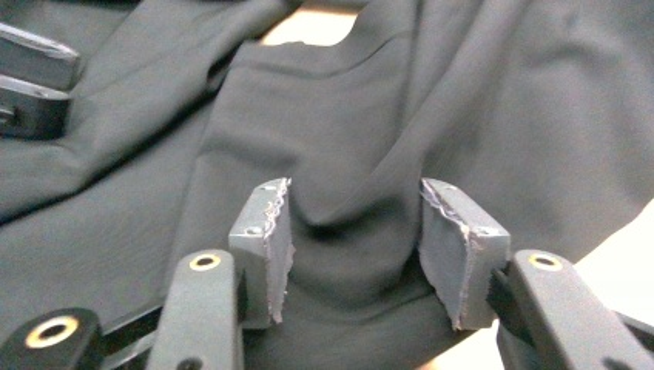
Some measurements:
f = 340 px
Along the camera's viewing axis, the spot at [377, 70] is 7 inches out.
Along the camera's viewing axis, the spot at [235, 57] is 8 inches out.
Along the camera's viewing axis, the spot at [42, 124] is 6 inches out.
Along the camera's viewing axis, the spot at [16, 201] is 6 inches out.
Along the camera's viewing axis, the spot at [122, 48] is 8 inches out.
